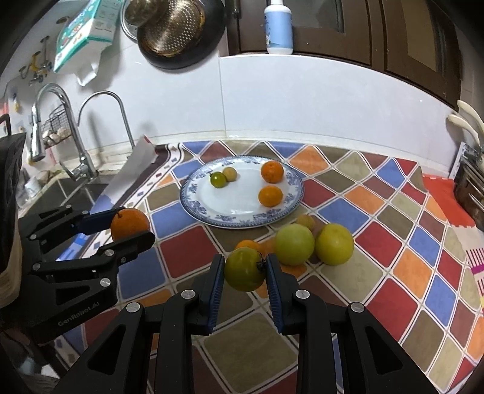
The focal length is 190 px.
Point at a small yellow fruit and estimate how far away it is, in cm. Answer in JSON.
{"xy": [305, 219], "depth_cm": 24.2}
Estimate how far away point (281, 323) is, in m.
0.065
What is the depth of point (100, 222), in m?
0.135
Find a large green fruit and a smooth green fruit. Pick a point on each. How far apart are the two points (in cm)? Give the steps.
Large green fruit: at (335, 242), depth ≈ 18.6 cm
Smooth green fruit: at (295, 240), depth ≈ 19.5 cm
Gap across the image ≈ 4.5 cm
Depth gap = 19.5 − 18.6 = 0.9 cm
Total distance = √(gap across the image² + depth gap²) = √(4.5² + 0.9²) = 4.6 cm
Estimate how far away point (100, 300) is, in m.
0.069
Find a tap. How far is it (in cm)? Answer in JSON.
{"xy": [86, 168], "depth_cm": 45.8}
